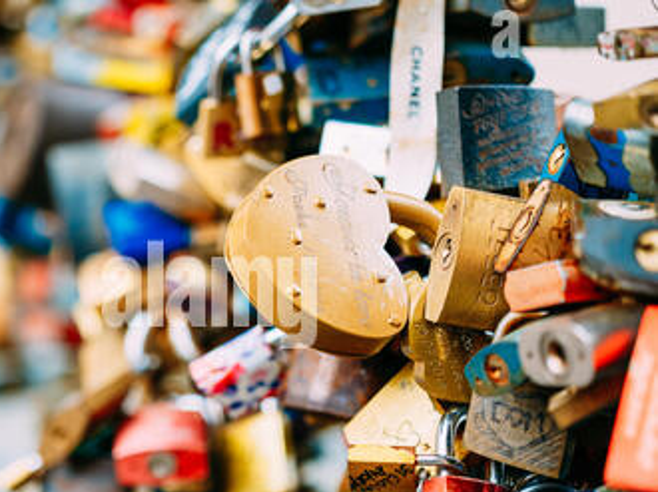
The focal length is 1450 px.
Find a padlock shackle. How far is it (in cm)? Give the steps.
Position in the image: (415, 216)
Edges: (383, 192), (435, 232)
Span in the image = √((435 - 383)² + (232 - 192)²) = 66 px
Actual span ≈ 2.2 cm
Distance = focal length · actual span / span in the image = 1450 · 2.2 / 66 = 48.3 cm
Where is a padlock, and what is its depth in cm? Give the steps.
Position in the image: (324, 253)
Edges: (278, 168), (375, 351)
Span in the image = √((375 - 278)² + (351 - 168)²) = 207 px
Actual span ≈ 6.4 cm
Distance = focal length · actual span / span in the image = 1450 · 6.4 / 207 = 44.8 cm
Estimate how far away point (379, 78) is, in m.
0.527
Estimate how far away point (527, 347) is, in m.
0.404
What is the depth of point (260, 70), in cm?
54.9
